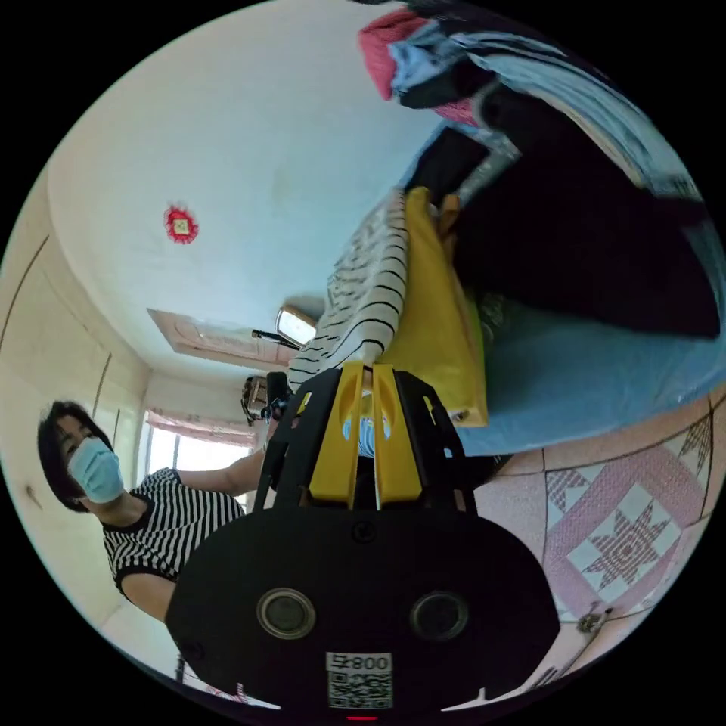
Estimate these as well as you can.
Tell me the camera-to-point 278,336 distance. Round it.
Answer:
2.2 m.
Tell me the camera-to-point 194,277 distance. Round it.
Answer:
1.3 m.
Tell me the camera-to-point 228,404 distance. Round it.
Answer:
3.7 m.
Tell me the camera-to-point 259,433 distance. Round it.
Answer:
3.8 m.
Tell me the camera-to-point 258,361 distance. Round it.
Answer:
3.1 m.
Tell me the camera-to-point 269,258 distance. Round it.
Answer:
1.2 m.
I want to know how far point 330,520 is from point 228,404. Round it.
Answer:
4.7 m.
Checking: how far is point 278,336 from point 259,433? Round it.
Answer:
2.5 m.
